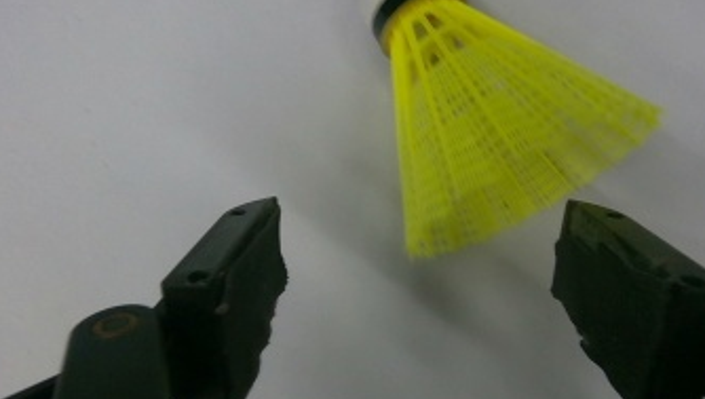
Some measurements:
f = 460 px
Along the camera's viewing axis, the point at (355, 393) is 13.9 cm out.
Between the point at (231, 347) and the point at (330, 13), the one more in the foreground is the point at (231, 347).
From the lens, the point at (9, 195) is about 15.1 cm away.
The camera sees the point at (220, 89) at a depth of 14.4 cm.
As the crow flies, the point at (613, 184) to the point at (355, 393) is 9.9 cm.
The distance separating the point at (444, 351) and the point at (220, 89) is roughly 10.5 cm.
